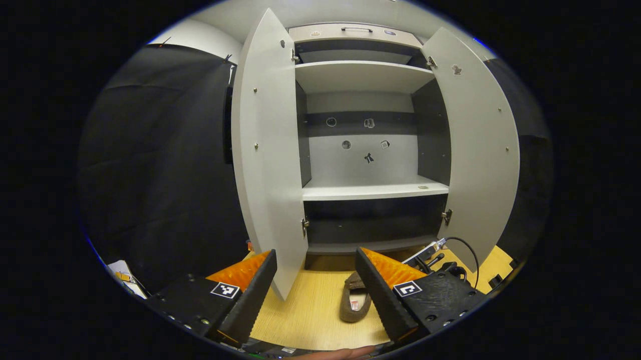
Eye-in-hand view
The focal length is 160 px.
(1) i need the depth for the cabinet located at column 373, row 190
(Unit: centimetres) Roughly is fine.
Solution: 44 centimetres
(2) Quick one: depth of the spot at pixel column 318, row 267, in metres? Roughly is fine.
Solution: 0.51 metres
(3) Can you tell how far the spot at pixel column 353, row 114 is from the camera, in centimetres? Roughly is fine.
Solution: 63 centimetres
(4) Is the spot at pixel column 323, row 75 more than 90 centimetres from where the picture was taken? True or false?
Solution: False
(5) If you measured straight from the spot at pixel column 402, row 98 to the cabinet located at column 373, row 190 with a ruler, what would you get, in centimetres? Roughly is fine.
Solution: 54 centimetres
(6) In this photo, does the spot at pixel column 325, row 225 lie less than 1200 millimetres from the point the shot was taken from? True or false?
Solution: True
